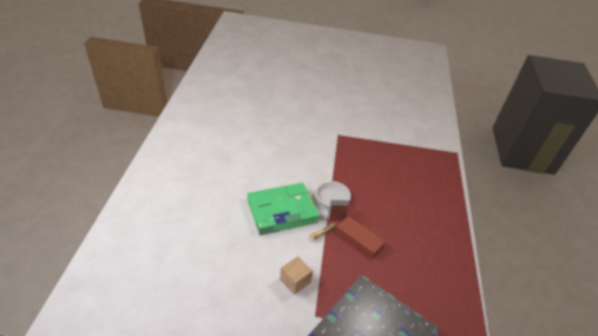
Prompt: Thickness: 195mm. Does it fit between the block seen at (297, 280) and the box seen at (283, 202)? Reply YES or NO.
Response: NO

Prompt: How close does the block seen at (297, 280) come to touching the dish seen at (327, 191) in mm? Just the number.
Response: 193

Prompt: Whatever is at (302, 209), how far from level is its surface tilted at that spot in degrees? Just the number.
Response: 0

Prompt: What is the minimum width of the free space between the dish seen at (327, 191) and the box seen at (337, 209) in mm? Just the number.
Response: 13

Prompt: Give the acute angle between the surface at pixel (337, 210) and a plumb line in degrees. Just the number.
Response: 2

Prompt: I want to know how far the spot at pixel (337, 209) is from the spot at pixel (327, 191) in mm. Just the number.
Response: 105

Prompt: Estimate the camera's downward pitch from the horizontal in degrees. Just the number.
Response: 43

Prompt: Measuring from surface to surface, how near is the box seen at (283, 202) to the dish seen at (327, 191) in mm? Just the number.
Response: 19

